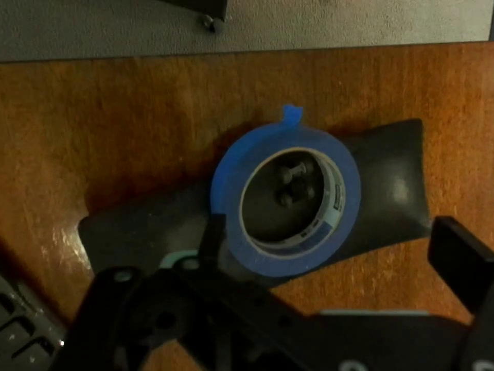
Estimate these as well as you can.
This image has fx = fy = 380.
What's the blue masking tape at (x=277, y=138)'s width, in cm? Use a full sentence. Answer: The width across the blue masking tape at (x=277, y=138) works out to 10.5 cm.
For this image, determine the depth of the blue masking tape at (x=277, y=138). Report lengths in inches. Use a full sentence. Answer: The estimated depth of the blue masking tape at (x=277, y=138) from the camera is 9.7 in.
